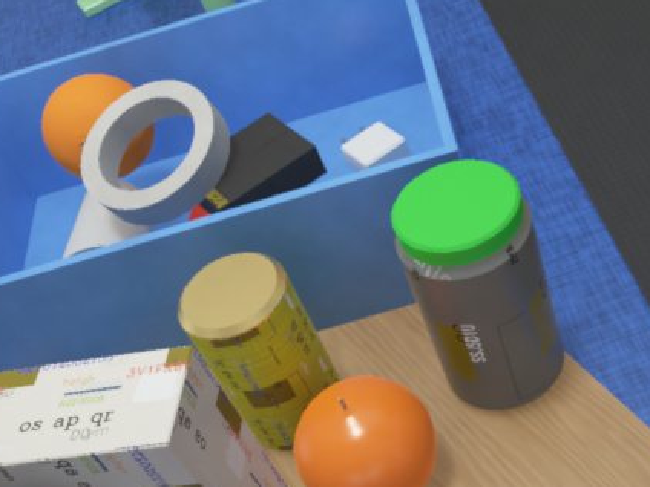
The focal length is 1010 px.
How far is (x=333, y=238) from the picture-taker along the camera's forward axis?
65.7 centimetres

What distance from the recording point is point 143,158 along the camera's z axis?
80.7cm

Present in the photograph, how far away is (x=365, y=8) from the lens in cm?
83.1

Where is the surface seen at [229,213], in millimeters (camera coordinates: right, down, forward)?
(-59, -18, 642)

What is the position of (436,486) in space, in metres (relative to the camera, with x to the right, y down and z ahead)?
(0.066, 0.145, 0.592)

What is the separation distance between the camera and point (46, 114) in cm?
78.8

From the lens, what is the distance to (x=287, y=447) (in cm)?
64.0

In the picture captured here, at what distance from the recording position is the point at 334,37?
2.781 ft

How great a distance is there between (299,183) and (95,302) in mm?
160

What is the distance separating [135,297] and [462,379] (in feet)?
0.74

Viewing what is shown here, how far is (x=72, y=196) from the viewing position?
0.92m

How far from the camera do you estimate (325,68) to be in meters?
0.87

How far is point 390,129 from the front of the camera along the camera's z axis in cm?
81.6

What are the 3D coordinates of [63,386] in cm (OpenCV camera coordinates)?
(-11.9, 6.6, 47.9)
